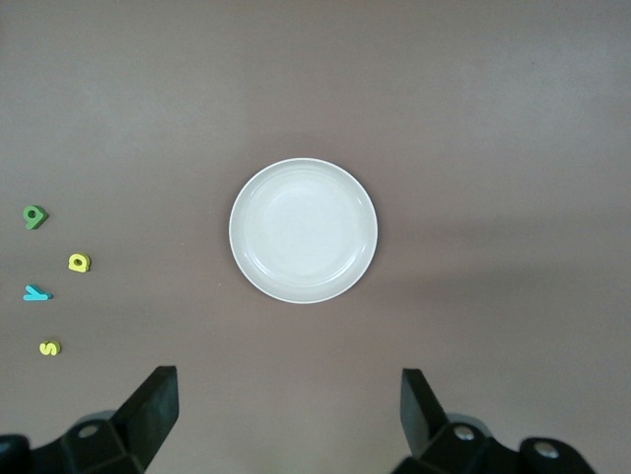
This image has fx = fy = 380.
am I lined up on the beige plate at (304, 228) to within 5 cm
Yes or no?
yes

how far forward must the claw go to be level with the beige plate at (304, 228)
37 cm

